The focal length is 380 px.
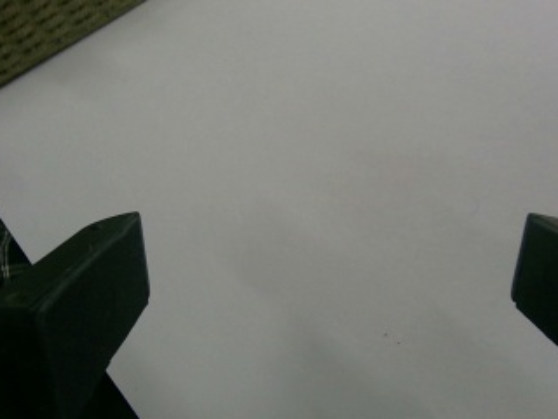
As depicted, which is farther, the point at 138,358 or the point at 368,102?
the point at 368,102

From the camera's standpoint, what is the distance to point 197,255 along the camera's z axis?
227mm

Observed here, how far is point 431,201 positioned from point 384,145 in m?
0.051

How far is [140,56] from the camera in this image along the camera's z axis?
1.165ft

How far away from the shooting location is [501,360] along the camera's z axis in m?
0.168

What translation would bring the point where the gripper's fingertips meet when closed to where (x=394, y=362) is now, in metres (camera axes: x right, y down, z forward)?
(0.042, 0.065, 0.064)

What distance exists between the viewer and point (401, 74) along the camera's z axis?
0.280 m

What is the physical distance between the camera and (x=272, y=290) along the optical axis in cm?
20.6

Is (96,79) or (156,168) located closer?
(156,168)

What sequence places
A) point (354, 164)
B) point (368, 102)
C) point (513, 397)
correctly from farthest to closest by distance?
point (368, 102) > point (354, 164) > point (513, 397)

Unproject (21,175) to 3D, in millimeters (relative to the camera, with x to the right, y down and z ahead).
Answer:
(-196, -26, 294)

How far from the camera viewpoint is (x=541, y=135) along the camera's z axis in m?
0.228

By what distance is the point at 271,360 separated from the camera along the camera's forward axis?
18.7 cm

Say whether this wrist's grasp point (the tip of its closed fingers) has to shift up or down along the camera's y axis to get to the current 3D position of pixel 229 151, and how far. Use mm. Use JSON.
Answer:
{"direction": "up", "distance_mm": 48}

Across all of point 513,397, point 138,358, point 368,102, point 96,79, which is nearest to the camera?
point 513,397

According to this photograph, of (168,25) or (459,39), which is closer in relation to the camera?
(459,39)

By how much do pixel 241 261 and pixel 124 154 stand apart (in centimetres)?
13.5

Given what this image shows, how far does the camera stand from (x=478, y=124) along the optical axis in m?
0.241

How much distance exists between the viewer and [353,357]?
0.592 feet

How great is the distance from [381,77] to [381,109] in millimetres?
34

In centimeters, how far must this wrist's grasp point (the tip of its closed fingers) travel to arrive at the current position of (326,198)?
12.2

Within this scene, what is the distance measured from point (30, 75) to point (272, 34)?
0.236 m

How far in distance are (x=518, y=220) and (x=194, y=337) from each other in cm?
18.6

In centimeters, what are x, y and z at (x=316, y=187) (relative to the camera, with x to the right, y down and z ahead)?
(2.4, -1.4, 23.8)

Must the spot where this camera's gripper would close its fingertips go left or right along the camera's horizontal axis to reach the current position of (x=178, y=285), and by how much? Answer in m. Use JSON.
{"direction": "left", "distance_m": 0.070}

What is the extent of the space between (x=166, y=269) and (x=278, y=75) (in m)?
0.176

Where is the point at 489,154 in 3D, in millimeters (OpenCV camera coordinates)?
(129, -34, 228)
